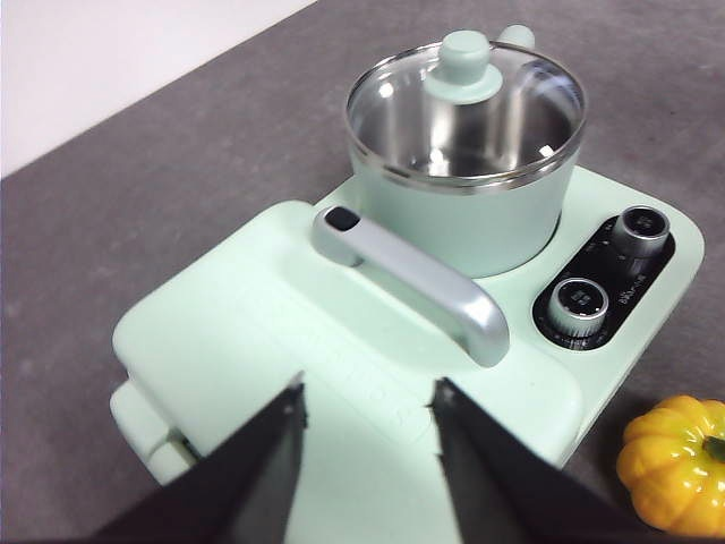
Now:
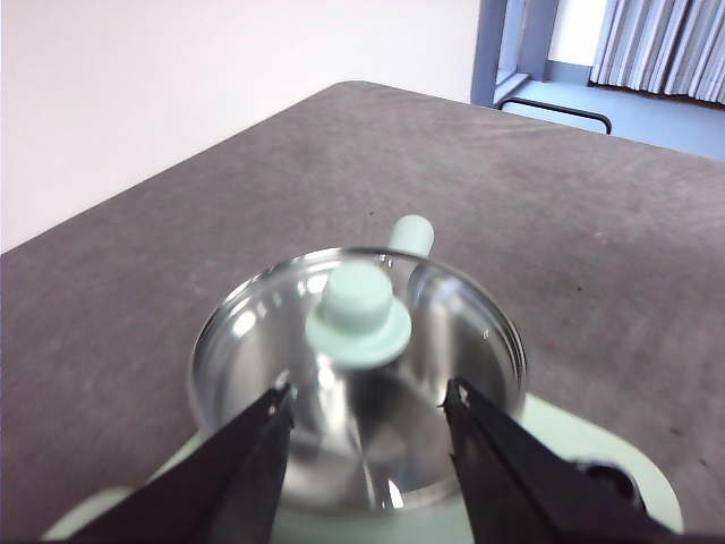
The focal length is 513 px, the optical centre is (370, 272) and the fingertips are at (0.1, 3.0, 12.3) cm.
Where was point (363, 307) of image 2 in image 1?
[467, 56]
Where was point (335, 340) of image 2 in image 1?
[445, 87]
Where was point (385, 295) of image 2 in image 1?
[484, 52]
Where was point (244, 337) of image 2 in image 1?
[386, 99]
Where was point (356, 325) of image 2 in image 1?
[461, 75]
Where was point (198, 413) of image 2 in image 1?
[353, 155]
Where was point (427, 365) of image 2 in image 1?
[505, 144]
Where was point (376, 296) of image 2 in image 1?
[478, 51]
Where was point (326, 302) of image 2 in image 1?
[442, 56]
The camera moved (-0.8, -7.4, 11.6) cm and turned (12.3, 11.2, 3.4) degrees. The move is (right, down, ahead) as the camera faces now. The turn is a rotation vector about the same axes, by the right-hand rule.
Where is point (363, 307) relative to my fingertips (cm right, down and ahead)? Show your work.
Same point in image 1: (467, 56)
Lens distortion: small
Without the rotation = (467, 56) rotated by (-12.3, -11.2, -3.4) degrees = (354, 177)
Shift in y = 177 − 307 = -130 px
Pixels from centre = 177 − 272 = -95 px
Depth = (focal length × move down − pixels from centre × move ahead) / shift = (513 × (-7.4) − (-95) × 11.6) / (-130) = (-3796.2 − (-1102)) / (-130) = -2694.2 / (-130) = 20.7 cm
Right of the camera = (x − centre x) × depth / focal length = (363 − 370) × 20.7 / 513 = -0.3 cm
Down from the camera = (y − centre y) × depth / focal length = (307 − 272) × 20.7 / 513 = 1.4 cm
From the fingertips = (right, down, depth) − fingertips = (-0.3, 1.4, 20.7) − (0.1, 3.0, 12.3) = (-0.4, -1.6, 8.4) cm
Between the fingers? no
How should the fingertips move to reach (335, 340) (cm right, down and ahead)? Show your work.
Same point in image 1: (445, 87)
Lens distortion: small
Without the rotation = (445, 87) rotated by (-12.3, -11.2, -3.4) degrees = (335, 204)
Shift in y = 204 − 340 = -136 px
Pixels from centre = 204 − 272 = -68 px
Depth = (focal length × move down − pixels from centre × move ahead) / shift = (513 × (-7.4) − (-68) × 11.6) / (-136) = (-3796.2 − (-788.8)) / (-136) = -3007.4 / (-136) = 22.1 cm
Right of the camera = (x − centre x) × depth / focal length = (335 − 370) × 22.1 / 513 = -1.5 cm
Down from the camera = (y − centre y) × depth / focal length = (340 − 272) × 22.1 / 513 = 2.9 cm
From the fingertips = (right, down, depth) − fingertips = (-1.5, 2.9, 22.1) − (0.1, 3.0, 12.3) = (-1.6, -0.1, 9.8) cm
Between the fingers? no
